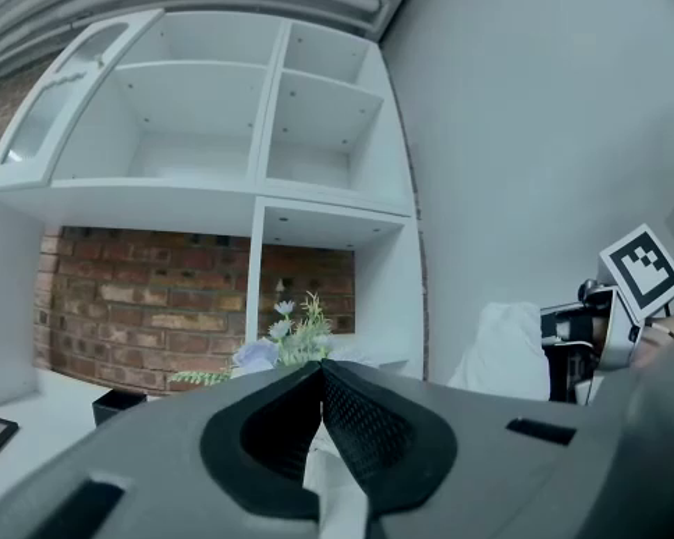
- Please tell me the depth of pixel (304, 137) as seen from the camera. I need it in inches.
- 21.4 in.
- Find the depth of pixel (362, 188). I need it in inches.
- 21.3 in.
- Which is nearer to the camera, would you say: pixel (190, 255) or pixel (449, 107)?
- Pixel (190, 255).
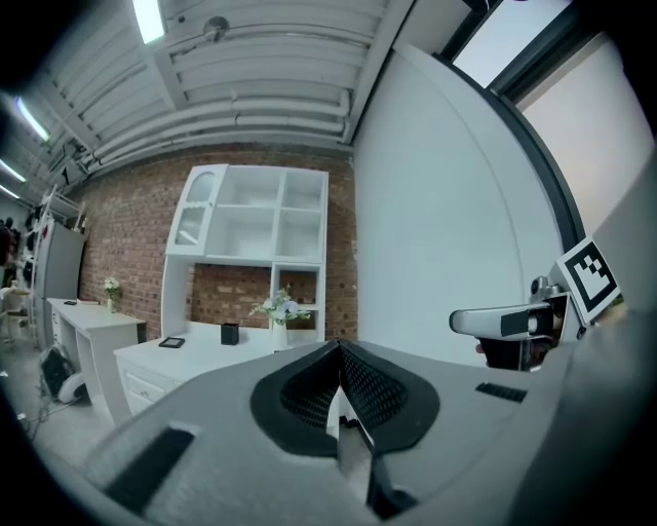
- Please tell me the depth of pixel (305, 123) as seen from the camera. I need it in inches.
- 41.2 in.
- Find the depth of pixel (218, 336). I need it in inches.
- 32.9 in.
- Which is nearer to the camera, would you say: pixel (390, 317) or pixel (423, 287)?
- Pixel (423, 287).
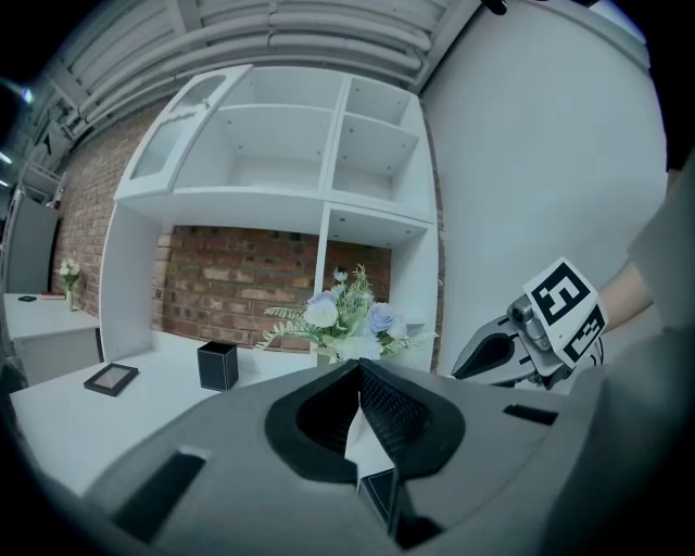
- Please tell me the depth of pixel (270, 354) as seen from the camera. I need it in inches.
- 19.0 in.
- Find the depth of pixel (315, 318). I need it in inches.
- 7.7 in.
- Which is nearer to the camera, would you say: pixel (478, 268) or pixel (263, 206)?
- Pixel (263, 206).
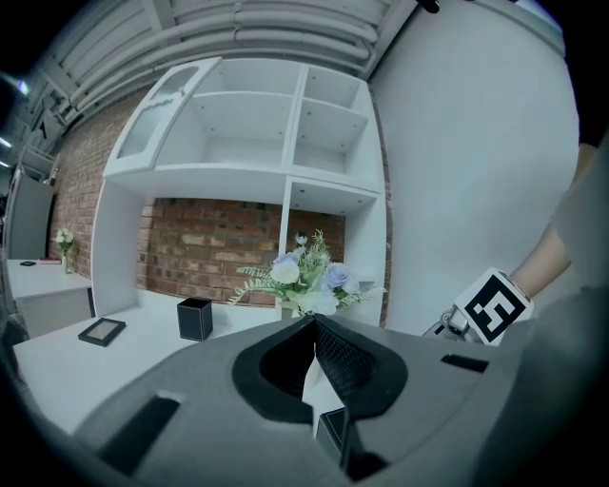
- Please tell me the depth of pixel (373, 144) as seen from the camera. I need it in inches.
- 15.8 in.
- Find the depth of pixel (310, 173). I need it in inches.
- 13.5 in.
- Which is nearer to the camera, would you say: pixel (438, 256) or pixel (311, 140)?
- Pixel (438, 256).
